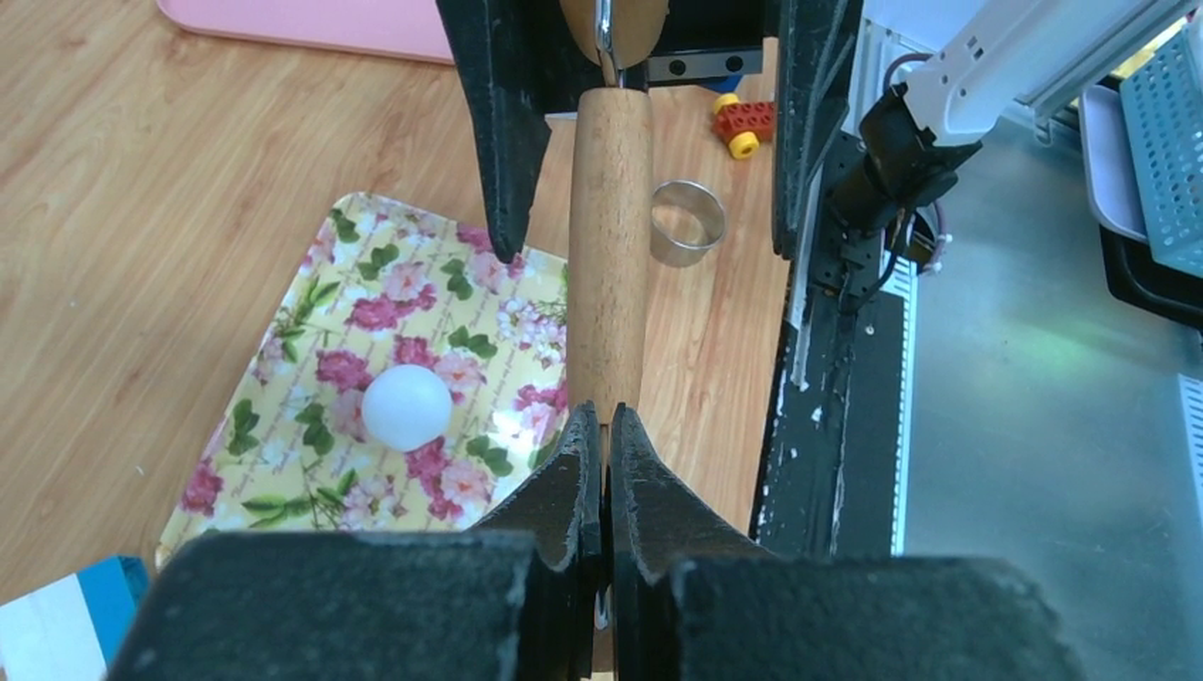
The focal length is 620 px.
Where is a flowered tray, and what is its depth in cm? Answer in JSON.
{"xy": [403, 297], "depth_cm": 46.4}
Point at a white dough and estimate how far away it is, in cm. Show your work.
Location: (407, 397)
Opposite edges: (366, 426), (445, 387)
Span in the image = sqrt((445 - 366)**2 + (426 - 387)**2) = 88 px
True span ~ 5.6 cm
Depth = focal length * true span / span in the image = 620 * 5.6 / 88 = 39.5 cm
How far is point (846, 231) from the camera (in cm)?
60.0
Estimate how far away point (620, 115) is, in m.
0.15
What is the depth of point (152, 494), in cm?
37.8
